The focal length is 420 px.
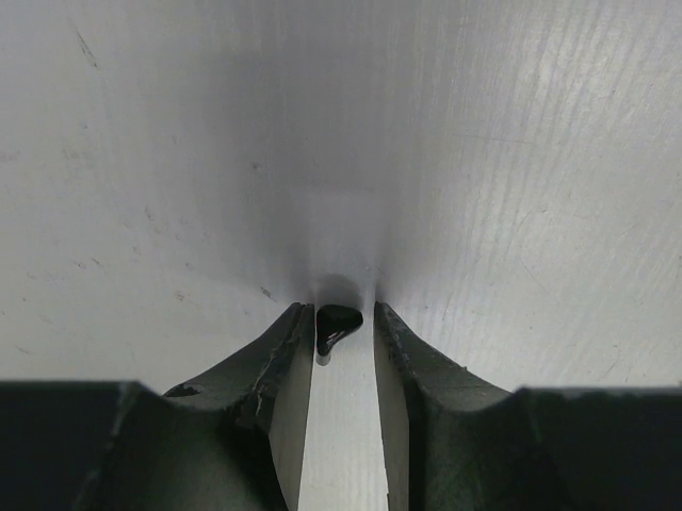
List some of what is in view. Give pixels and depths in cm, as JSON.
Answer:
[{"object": "black earbud", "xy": [339, 323], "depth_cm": 14.8}]

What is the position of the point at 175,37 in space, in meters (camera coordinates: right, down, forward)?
(-0.043, -0.058, 0.107)

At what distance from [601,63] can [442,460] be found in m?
0.099

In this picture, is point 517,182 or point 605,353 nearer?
point 517,182

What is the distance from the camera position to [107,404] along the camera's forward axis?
1.30 inches

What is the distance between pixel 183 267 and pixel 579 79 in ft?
0.439

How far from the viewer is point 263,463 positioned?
0.215 feet

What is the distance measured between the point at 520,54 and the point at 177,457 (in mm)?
109

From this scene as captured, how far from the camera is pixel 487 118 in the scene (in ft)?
0.358

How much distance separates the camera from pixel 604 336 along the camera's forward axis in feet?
0.473

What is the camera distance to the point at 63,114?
0.404ft

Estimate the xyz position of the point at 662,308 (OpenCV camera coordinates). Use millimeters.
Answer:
(105, 16, 135)

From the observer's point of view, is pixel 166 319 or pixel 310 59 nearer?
pixel 310 59

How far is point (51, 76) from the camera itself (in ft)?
0.385

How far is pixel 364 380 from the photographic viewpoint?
0.172 meters

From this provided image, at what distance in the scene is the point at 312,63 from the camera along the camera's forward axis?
107mm

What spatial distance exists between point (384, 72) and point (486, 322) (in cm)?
9.0

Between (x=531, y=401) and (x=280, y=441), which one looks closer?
(x=531, y=401)
